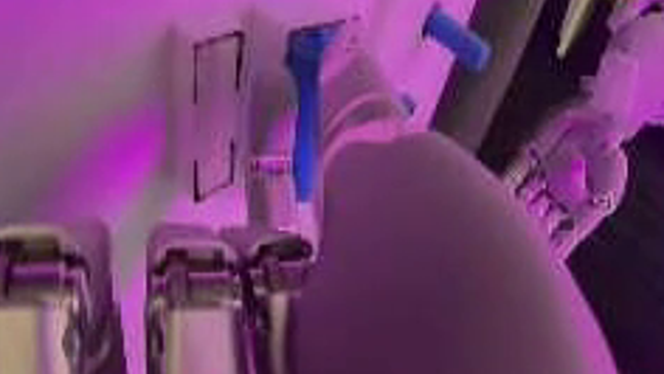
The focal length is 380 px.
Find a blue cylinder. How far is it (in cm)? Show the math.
Location: (471, 49)
Endpoints: (429, 17), (488, 64)
Apparent span = √((488 - 429)² + (64 - 17)²) = 75 px
Real span ≈ 4.3 cm
Depth = focal length × real span / apparent span = 380 × 4.3 / 75 = 21.8 cm
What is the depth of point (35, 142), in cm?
8.9
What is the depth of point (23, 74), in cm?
7.8
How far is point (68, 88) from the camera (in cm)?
9.1
